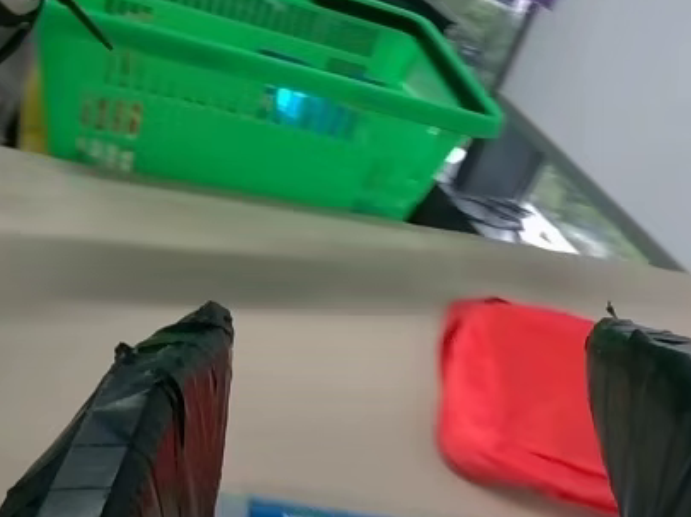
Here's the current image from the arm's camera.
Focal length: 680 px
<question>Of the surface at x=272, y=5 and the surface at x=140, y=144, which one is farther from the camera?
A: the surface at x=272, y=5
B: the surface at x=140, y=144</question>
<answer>A</answer>
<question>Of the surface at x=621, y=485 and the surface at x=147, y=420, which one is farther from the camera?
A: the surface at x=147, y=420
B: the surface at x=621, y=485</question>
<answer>B</answer>
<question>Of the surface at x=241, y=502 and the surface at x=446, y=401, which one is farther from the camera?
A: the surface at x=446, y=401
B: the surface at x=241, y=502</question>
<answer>A</answer>
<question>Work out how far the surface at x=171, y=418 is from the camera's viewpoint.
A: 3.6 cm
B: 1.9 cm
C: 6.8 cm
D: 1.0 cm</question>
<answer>C</answer>
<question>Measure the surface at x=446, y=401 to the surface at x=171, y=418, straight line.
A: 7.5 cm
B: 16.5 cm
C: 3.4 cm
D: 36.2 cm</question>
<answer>D</answer>
